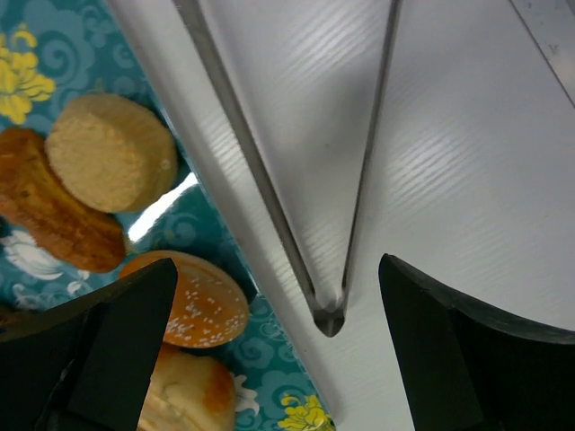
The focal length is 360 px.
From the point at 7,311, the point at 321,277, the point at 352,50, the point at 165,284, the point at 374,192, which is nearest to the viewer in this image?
the point at 165,284

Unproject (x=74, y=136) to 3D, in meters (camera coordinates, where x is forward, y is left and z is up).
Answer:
(0.176, 0.107, 0.041)

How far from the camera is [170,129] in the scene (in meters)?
0.197

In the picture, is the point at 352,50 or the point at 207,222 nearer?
the point at 352,50

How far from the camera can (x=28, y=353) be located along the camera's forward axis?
0.219ft

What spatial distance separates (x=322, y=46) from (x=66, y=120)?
0.442 ft

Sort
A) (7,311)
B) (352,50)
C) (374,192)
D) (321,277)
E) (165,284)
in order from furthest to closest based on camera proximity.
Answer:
(7,311), (321,277), (374,192), (352,50), (165,284)

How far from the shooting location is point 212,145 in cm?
20.9

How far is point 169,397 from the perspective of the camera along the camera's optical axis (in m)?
0.210

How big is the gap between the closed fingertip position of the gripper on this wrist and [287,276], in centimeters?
8.7

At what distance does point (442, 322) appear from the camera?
0.291 ft

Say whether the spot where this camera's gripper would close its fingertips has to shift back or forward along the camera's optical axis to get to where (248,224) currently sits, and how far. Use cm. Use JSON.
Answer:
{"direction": "forward", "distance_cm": 7.5}

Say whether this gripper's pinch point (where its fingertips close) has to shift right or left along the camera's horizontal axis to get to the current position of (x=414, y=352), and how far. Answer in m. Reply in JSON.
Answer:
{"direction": "right", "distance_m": 0.044}

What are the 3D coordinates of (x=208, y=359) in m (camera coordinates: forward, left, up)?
(0.238, 0.054, -0.095)

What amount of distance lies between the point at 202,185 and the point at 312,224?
2.73 inches

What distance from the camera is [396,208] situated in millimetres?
209

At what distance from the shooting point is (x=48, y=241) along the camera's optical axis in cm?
21.2

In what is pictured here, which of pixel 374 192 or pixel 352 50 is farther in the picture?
pixel 374 192

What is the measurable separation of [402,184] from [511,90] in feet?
0.234

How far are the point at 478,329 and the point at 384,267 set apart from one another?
0.073 metres

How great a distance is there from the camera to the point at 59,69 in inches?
7.97

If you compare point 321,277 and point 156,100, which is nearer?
point 156,100

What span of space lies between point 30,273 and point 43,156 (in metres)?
0.102

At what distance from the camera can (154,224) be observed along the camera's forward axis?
0.230 metres

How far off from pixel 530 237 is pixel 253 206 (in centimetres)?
16.4

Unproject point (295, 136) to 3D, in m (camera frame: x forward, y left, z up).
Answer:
(0.202, -0.003, 0.046)

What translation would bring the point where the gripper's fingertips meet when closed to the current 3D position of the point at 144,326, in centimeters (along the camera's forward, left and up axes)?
(-3.2, 4.3, -1.7)
